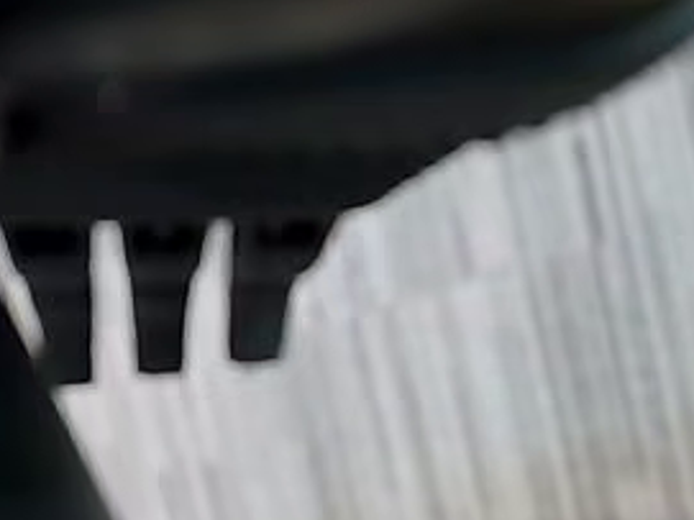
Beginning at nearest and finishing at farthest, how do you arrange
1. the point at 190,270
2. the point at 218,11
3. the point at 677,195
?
the point at 218,11
the point at 190,270
the point at 677,195

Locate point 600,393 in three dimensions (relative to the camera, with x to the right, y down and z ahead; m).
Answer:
(0.217, 0.122, 0.746)

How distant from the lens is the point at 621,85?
3.07 inches

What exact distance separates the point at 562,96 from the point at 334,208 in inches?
1.55

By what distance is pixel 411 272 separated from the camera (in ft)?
2.80

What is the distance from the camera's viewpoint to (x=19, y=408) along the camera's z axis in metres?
0.07

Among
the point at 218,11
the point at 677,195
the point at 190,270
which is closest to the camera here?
the point at 218,11

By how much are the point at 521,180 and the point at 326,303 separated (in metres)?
0.24

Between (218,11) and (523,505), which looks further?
(523,505)

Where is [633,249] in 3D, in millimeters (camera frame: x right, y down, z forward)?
(230, -3, 731)

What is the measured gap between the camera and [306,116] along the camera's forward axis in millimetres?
73

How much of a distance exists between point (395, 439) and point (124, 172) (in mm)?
801

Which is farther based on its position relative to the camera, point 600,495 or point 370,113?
point 600,495

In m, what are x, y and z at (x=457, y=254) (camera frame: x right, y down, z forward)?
(0.104, -0.002, 0.826)

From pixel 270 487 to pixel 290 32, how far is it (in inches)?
36.83

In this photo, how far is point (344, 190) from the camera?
0.10m

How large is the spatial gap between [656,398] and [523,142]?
0.824ft

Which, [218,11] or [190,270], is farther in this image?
[190,270]

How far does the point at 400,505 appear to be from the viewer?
2.780ft

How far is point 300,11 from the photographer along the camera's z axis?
6.6 cm

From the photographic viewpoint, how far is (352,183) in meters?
0.10

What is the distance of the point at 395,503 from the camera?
0.85 metres

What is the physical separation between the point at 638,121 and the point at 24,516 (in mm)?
715
